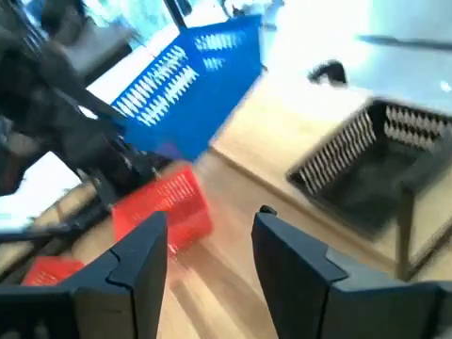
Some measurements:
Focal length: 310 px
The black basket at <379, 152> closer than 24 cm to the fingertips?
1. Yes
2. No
2
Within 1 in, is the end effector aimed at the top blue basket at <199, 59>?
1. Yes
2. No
2
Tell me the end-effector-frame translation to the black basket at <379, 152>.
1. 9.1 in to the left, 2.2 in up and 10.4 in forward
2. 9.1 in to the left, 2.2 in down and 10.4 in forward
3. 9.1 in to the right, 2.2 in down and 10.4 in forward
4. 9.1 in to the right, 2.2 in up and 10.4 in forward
3
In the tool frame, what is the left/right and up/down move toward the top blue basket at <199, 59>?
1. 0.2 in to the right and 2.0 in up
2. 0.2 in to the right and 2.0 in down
1
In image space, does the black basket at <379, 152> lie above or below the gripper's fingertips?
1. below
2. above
2
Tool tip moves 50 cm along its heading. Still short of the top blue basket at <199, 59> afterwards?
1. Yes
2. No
2
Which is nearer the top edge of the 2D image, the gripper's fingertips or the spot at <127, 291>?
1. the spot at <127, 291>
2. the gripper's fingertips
2
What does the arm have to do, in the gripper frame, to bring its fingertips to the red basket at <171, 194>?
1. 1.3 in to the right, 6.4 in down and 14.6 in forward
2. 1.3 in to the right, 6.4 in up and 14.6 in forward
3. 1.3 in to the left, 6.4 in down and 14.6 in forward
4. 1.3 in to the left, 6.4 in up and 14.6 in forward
3
